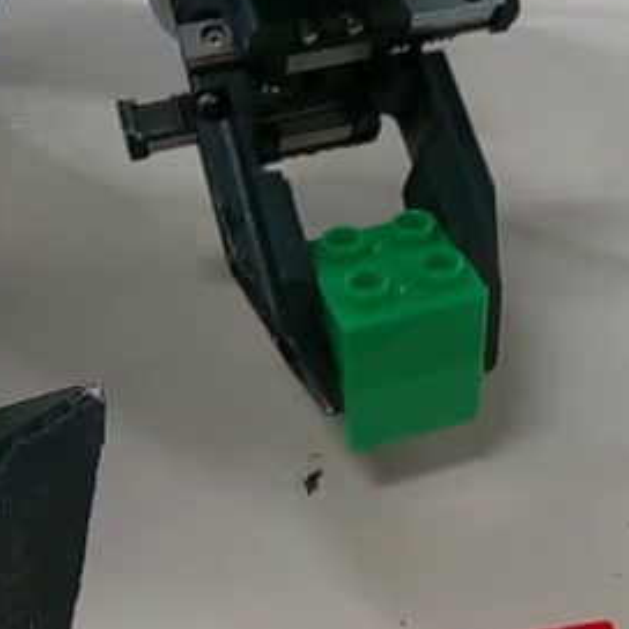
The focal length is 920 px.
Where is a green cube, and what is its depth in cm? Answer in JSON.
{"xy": [403, 297], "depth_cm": 17.6}
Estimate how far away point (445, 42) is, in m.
0.33
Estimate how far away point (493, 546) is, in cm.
19.2
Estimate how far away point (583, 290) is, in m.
0.24
